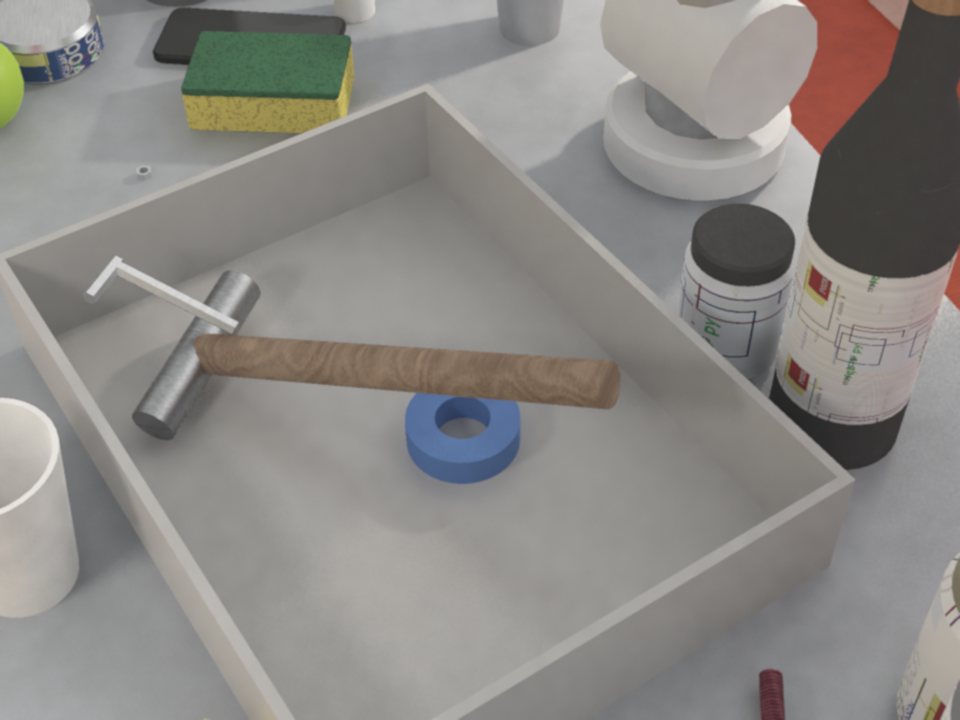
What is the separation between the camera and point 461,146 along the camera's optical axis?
90.2 cm

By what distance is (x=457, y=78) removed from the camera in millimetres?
1050

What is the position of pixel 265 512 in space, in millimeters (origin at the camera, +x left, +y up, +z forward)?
(119, -84, 771)

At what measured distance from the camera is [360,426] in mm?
813

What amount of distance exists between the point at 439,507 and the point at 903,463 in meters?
0.265

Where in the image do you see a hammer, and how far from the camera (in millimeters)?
[357,367], 752 millimeters

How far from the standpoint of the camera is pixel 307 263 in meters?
0.908

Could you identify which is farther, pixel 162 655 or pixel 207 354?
pixel 207 354

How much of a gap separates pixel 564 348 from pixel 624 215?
134 millimetres

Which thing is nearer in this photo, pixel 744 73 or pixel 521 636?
pixel 521 636

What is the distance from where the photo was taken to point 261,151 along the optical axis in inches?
34.38

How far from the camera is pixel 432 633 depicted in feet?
2.351

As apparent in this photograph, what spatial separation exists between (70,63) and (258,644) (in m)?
0.530

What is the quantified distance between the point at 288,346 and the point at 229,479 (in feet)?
0.272

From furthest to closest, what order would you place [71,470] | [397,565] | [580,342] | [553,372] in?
[580,342], [71,470], [397,565], [553,372]

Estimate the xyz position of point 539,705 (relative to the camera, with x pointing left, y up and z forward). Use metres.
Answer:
(-0.028, -0.160, 0.644)

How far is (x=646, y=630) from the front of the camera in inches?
25.99

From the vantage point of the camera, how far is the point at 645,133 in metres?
0.945
